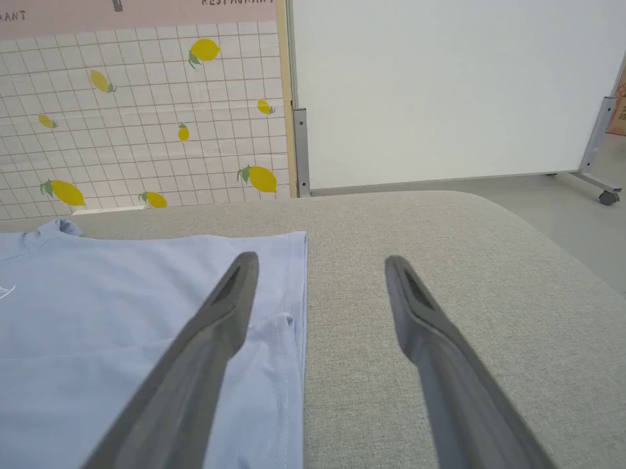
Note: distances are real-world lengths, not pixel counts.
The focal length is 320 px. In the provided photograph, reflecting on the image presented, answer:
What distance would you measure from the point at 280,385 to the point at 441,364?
179 millimetres

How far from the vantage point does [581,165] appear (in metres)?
1.32

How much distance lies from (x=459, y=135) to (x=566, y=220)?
49.0 centimetres

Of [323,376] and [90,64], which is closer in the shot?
[323,376]

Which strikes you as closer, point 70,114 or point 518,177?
point 70,114

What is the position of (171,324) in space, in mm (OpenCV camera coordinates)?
(-121, 77, 274)

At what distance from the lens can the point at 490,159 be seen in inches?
49.31

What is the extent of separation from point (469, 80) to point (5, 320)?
4.224 ft

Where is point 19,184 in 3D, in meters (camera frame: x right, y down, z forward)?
(-0.879, -0.150, 0.928)

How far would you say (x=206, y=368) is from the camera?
6.9 centimetres

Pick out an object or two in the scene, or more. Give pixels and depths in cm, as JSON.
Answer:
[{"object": "lemon wall", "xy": [87, 117], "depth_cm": 85.4}]

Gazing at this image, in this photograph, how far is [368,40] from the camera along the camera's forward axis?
977mm

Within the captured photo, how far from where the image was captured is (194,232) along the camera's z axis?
0.41 meters

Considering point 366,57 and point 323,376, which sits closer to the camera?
point 323,376

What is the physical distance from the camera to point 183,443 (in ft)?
0.19

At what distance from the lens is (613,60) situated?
110.6 centimetres

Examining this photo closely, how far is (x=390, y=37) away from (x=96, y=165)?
3.158 ft

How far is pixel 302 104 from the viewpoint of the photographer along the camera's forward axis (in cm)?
104.7
